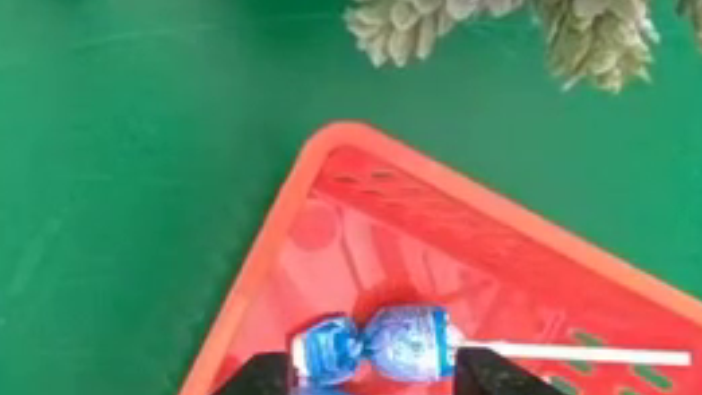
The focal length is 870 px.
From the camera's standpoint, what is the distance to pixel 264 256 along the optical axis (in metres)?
0.171

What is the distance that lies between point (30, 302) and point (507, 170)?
0.130 meters

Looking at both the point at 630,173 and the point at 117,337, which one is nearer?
the point at 117,337

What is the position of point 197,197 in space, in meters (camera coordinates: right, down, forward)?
(-0.039, 0.000, 0.222)

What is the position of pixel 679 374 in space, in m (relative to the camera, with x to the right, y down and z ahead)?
(0.076, 0.041, 0.208)

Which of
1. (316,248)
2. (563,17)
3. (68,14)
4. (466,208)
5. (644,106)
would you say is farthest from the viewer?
(644,106)

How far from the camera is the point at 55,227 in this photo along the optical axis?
214 mm

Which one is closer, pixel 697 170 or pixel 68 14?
pixel 68 14

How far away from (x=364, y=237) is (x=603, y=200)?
0.230 ft

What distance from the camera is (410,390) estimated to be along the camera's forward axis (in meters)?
0.235

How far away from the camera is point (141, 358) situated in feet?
0.734

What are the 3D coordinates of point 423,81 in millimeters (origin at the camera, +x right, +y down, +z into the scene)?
(18, -30, 233)

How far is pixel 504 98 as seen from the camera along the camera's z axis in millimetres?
239

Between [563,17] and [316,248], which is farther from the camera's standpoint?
[316,248]

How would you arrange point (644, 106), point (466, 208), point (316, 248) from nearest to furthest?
point (466, 208) < point (316, 248) < point (644, 106)

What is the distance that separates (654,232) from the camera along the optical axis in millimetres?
257

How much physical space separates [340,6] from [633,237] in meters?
0.106

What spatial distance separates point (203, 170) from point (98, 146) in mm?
27

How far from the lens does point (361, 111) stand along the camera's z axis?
0.754 feet

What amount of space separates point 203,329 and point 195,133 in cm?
5.1

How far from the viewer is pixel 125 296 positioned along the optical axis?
0.221 meters

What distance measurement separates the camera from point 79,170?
0.700 feet
